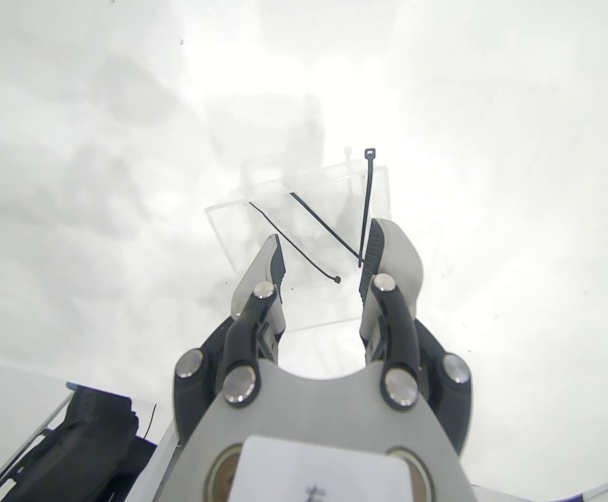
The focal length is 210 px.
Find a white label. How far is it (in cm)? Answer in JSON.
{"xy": [275, 469], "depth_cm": 4.8}
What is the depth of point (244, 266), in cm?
16.3
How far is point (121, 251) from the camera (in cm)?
15.6
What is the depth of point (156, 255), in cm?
15.7
